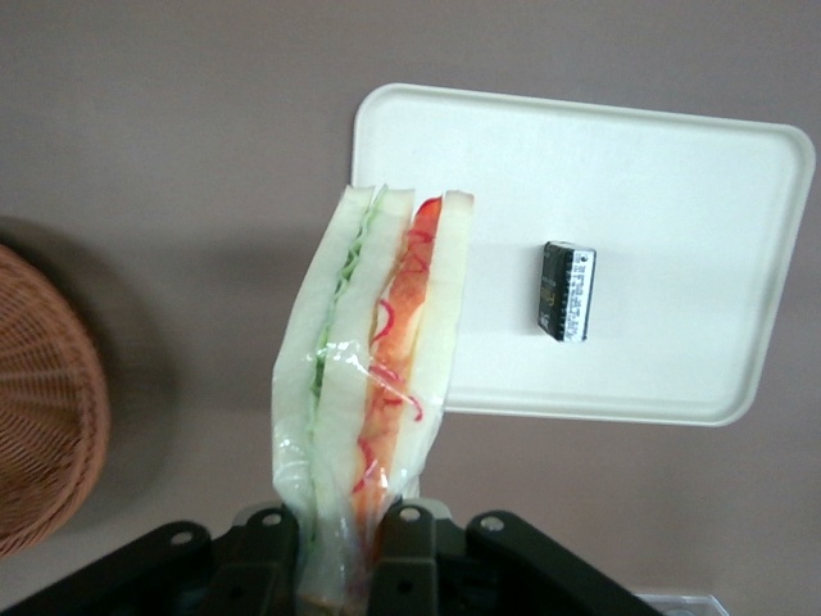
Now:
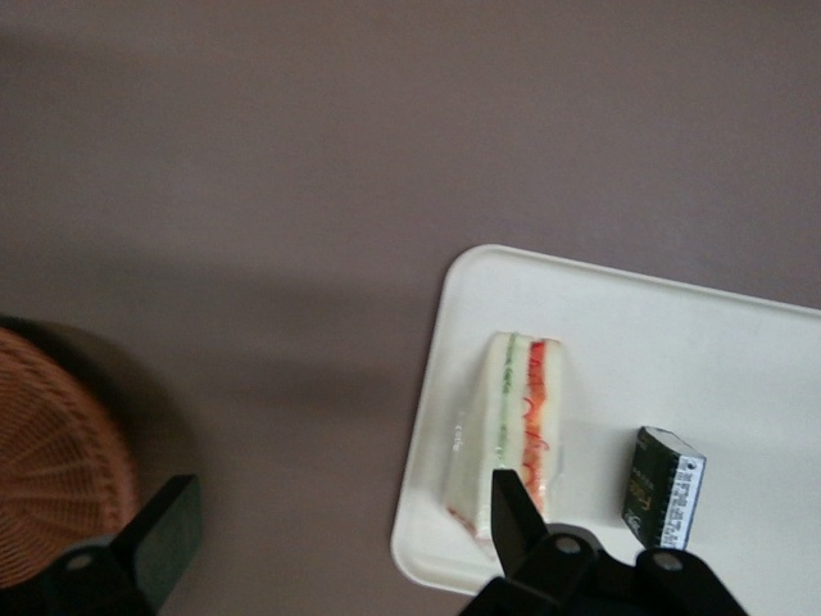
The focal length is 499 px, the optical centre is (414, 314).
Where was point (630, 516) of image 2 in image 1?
[542, 317]
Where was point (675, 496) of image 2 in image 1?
[573, 286]
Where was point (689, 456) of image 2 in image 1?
[581, 250]
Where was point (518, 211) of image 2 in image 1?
[415, 49]
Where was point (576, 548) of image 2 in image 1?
on the gripper
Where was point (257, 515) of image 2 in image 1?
[216, 370]
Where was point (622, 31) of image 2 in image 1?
out of view
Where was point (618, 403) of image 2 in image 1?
[525, 223]
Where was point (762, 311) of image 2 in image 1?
[642, 122]
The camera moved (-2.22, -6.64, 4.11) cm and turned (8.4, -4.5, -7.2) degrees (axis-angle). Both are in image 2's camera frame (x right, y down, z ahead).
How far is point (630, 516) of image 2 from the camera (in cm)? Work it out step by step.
Match in image 1: (542, 317)
Lens distortion: small
Corrected for the turn = (542, 317) rotated by (-8.4, 4.5, 7.2) degrees = (581, 411)
Parallax in y = 411 - 516 = -105 px
Pixels from centre = 411 - 314 = 97 px
Depth = (focal length * move down - pixels from centre * move ahead) / parallax = (499 * (-6.64) - 97 * 4.11) / (-105) = (-3313.36 - 398.67) / (-105) = -3712.03 / (-105) = 35.4 cm
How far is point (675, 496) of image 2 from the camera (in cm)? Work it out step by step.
Match in image 1: (573, 286)
Lens distortion: small
Corrected for the turn = (573, 286) rotated by (-8.4, 4.5, 7.2) degrees = (616, 383)
Parallax in y = 383 - 496 = -113 px
Pixels from centre = 383 - 314 = 69 px
Depth = (focal length * move down - pixels from centre * move ahead) / parallax = (499 * (-6.64) - 69 * 4.11) / (-113) = (-3313.36 - 283.59) / (-113) = -3596.95 / (-113) = 31.8 cm
